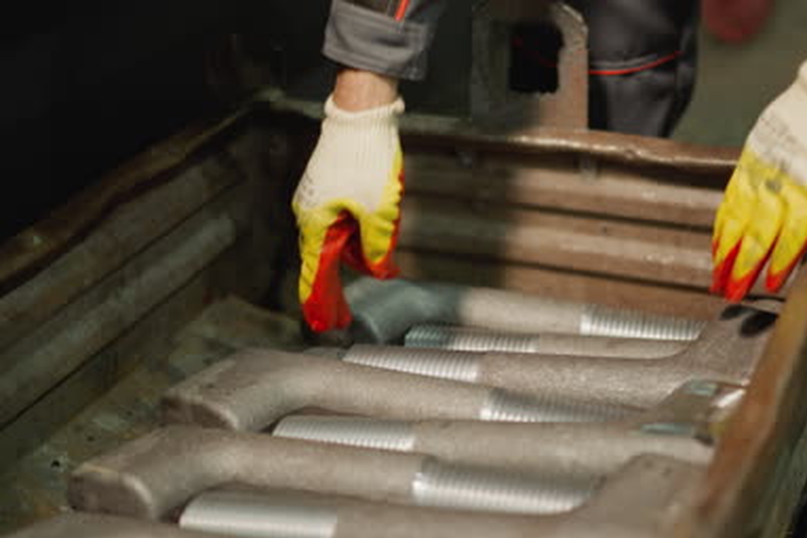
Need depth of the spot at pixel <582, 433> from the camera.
1.33 m
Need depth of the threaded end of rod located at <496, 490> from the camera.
1.29 m
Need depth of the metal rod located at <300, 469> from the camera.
1.35 m
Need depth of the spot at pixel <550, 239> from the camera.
1.72 m
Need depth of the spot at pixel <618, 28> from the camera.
1.77 m
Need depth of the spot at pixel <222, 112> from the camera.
1.80 m
